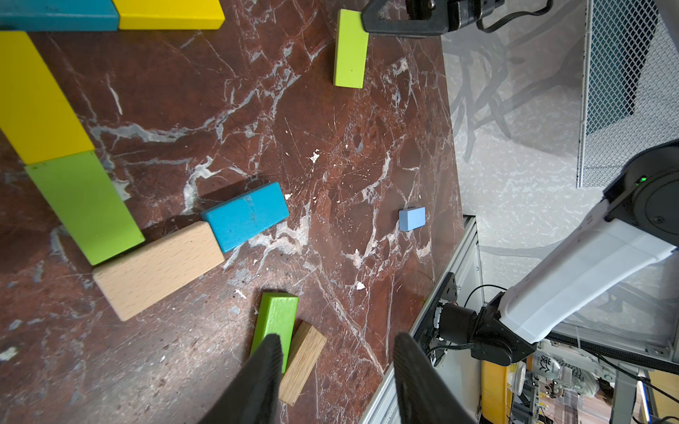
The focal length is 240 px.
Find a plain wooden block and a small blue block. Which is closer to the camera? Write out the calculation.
Plain wooden block: at (140, 277), depth ~ 13.3 cm
Small blue block: at (239, 218), depth ~ 17.3 cm
Compare the depths: 13.3 < 17.3
Closer to the camera: plain wooden block
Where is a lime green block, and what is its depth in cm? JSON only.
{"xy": [71, 180], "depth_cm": 11.5}
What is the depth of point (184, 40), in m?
0.159
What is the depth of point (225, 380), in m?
0.183
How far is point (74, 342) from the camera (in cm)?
12.6
